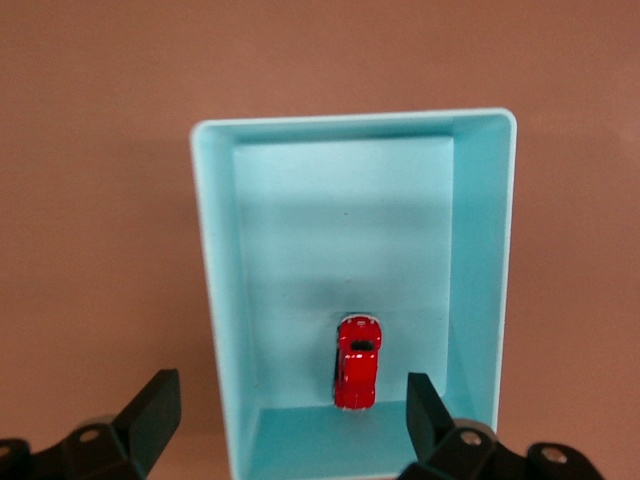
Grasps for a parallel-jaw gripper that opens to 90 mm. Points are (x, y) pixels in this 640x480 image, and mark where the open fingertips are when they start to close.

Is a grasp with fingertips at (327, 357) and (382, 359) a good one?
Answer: Yes

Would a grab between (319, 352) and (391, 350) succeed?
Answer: Yes

